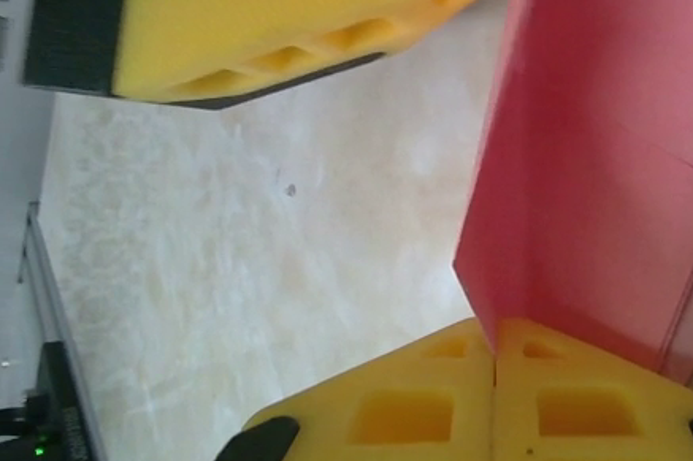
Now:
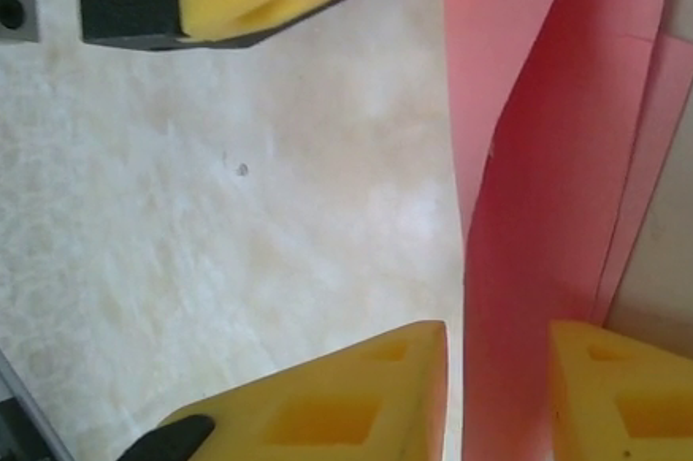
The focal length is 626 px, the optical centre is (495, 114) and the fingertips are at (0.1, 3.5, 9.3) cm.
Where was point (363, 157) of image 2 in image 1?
[402, 211]
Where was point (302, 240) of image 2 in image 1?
[330, 272]
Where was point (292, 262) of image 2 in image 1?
[317, 291]
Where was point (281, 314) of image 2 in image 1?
[296, 338]
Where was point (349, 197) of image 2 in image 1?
[382, 246]
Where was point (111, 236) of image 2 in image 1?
[168, 219]
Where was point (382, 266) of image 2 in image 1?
[398, 322]
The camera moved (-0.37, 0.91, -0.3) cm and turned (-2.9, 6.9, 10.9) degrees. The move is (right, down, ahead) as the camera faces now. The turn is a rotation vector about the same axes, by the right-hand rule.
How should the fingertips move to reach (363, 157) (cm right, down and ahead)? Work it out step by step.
Same point in image 1: (402, 211)
Lens distortion: small
Corrected for the turn = (402, 211) rotated by (2.9, -6.9, -10.9) degrees = (342, 204)
Disparity in y = 204 - 157 = 47 px
Pixels from centre = 204 - 114 = 90 px
Depth = (focal length · move down - pixels from centre · move ahead) / disparity = (626 · 0.91 - 90 · (-0.3)) / 47 = (569.66 - (-27)) / 47 = 596.66 / 47 = 12.7 cm
Right of the camera = (x - centre x) · depth / focal length = (363 - 495) · 12.7 / 626 = -2.7 cm
Down from the camera = (y - centre y) · depth / focal length = (157 - 114) · 12.7 / 626 = 0.9 cm
Offset = (right, down, depth) - fingertips = (-2.7, 0.9, 12.7) - (0.1, 3.5, 9.3) = (-2.8, -2.6, 3.4) cm
Between the fingers? no
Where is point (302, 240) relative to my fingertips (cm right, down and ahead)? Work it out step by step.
Same point in image 1: (330, 272)
Lens distortion: small
Corrected for the turn = (330, 272) rotated by (2.9, -6.9, -10.9) degrees = (281, 280)
Disparity in y = 280 - 240 = 40 px
Pixels from centre = 280 - 114 = 166 px
Depth = (focal length · move down - pixels from centre · move ahead) / disparity = (626 · 0.91 - 166 · (-0.3)) / 40 = (569.66 - (-49.8)) / 40 = 619.46 / 40 = 15.5 cm
Right of the camera = (x - centre x) · depth / focal length = (302 - 495) · 15.5 / 626 = -4.8 cm
Down from the camera = (y - centre y) · depth / focal length = (240 - 114) · 15.5 / 626 = 3.1 cm
Offset = (right, down, depth) - fingertips = (-4.8, 3.1, 15.5) - (0.1, 3.5, 9.3) = (-4.9, -0.4, 6.2) cm
Between the fingers? no
